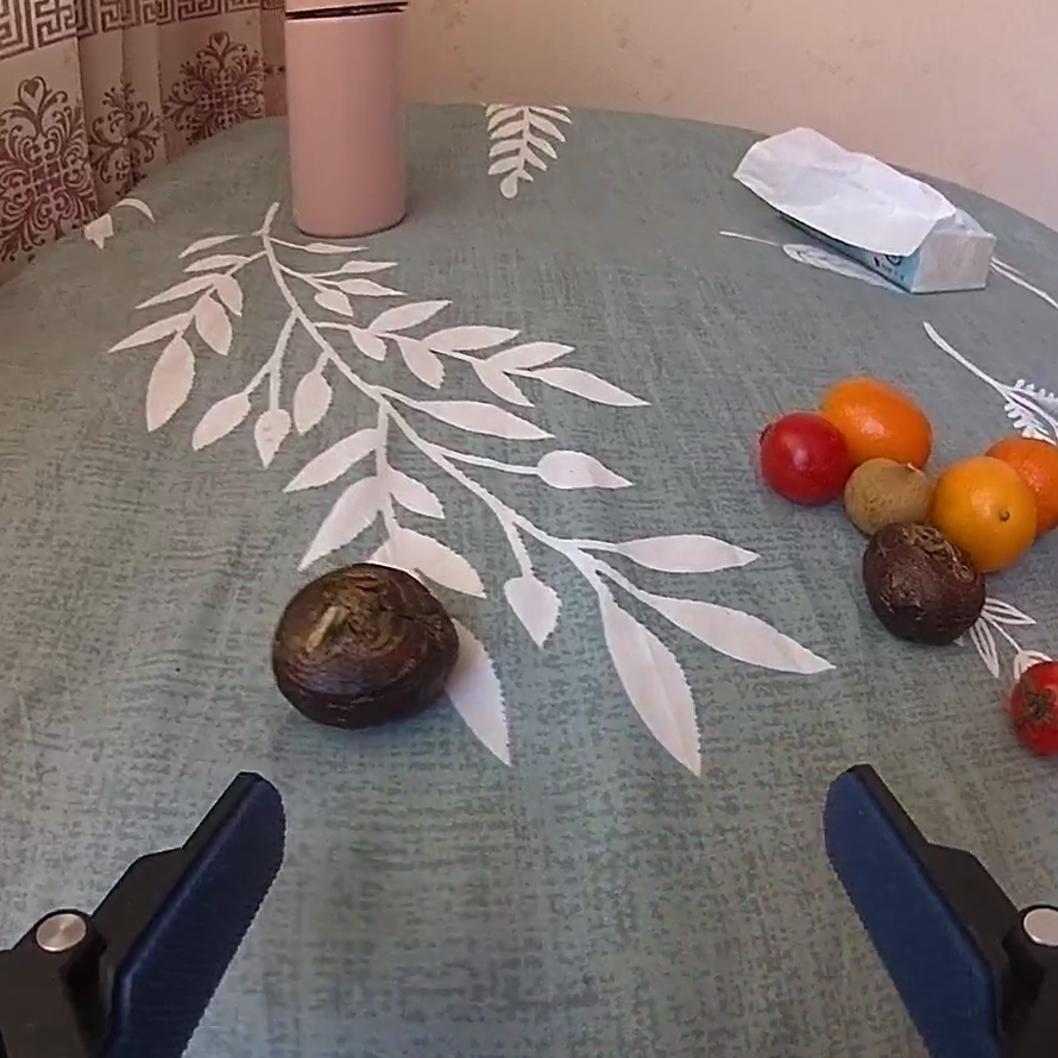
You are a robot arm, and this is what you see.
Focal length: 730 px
**Question:** If a divider were set up midway between the red tomato at pixel [1052, 699] and the small tan fruit at pixel [888, 490], which compartment would the small tan fruit at pixel [888, 490] end up in, from the camera's view: left or right?
**Answer:** left

**Question:** If the pink tumbler and the small tan fruit at pixel [888, 490] were packed into a tray keeping their left-to-right order from the photo, which end would the small tan fruit at pixel [888, 490] go in, right or left?
**Answer:** right

**Question:** Starting at the red tomato at pixel [1052, 699] in the picture, which horizontal direction leads away from the pink tumbler, right or left?
**Answer:** right

**Question:** Which side of the image centre has room free of the dark brown wrinkled fruit at pixel [366, 644], right or left?
**Answer:** right

**Question:** If your eyes travel up the frame, which of the pink tumbler or the small tan fruit at pixel [888, 490] is the final one they meet?
**Answer:** the pink tumbler

